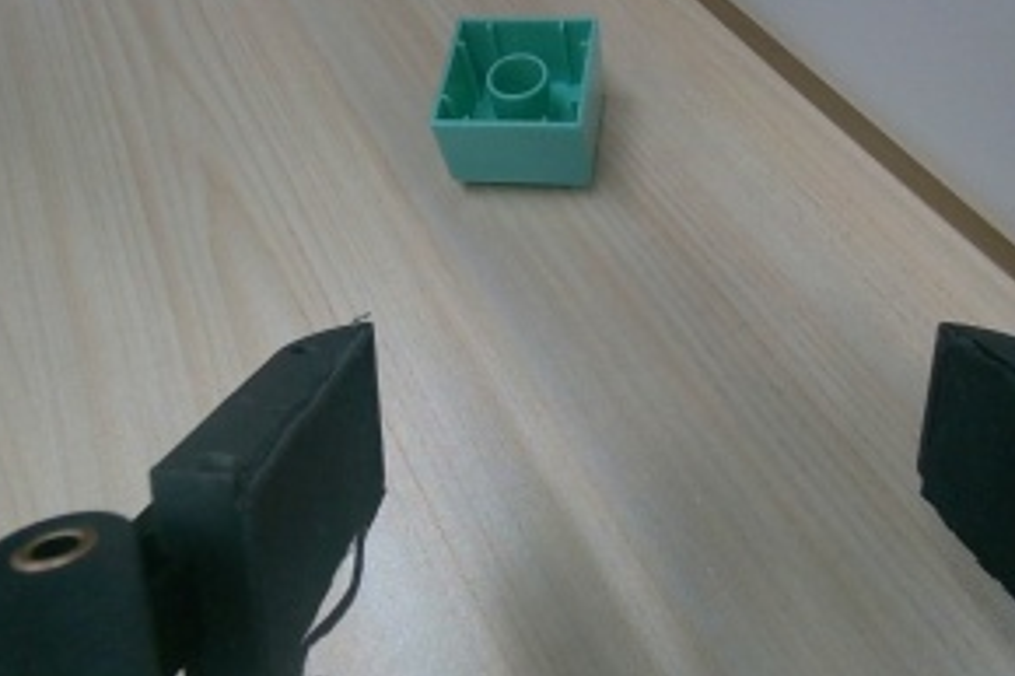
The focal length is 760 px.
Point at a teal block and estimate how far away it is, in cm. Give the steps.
Location: (516, 117)
Edge pixels: (516, 19), (516, 183)
Apparent size = 183 - 19 = 164 px
Real size: about 3.6 cm
Distance = focal length * real size / apparent size = 760 * 3.6 / 164 = 16.7 cm
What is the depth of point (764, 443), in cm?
13.9
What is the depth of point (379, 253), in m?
0.168
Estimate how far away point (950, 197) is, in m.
0.160
